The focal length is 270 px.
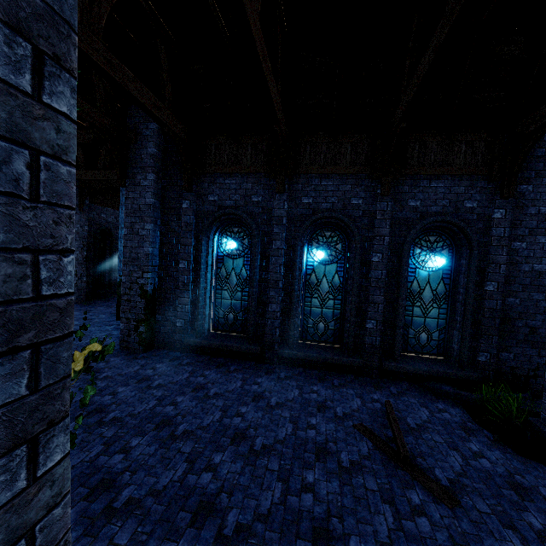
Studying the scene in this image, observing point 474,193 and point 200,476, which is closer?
point 200,476

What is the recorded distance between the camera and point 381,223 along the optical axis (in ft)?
25.6

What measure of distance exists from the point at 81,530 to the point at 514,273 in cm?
1011

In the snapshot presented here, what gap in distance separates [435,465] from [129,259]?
9225 millimetres

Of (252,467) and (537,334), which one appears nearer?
(252,467)

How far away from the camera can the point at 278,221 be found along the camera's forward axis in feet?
27.3

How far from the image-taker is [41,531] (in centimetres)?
121

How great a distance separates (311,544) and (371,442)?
2.36 meters

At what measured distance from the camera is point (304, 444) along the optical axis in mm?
4941

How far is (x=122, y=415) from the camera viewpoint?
5.43 meters

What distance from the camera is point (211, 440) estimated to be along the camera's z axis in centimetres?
488

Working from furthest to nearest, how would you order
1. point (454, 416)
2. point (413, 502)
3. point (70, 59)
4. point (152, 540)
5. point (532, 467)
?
1. point (454, 416)
2. point (532, 467)
3. point (413, 502)
4. point (152, 540)
5. point (70, 59)

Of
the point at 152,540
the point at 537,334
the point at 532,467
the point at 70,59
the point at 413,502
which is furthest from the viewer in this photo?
the point at 537,334

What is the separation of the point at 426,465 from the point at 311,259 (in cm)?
562

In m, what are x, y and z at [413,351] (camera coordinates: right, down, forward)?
(4.22, 2.35, 8.22)

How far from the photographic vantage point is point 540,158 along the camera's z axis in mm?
7113

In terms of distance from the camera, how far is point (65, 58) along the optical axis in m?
1.18

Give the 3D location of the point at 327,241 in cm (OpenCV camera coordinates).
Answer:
(169, -97, 853)

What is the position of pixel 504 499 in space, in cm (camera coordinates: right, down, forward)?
(340, 333, 401)

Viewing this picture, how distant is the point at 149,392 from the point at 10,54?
6802mm

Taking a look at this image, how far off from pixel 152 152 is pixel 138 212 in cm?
192

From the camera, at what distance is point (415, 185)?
7.67 metres

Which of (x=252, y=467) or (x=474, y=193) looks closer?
(x=252, y=467)
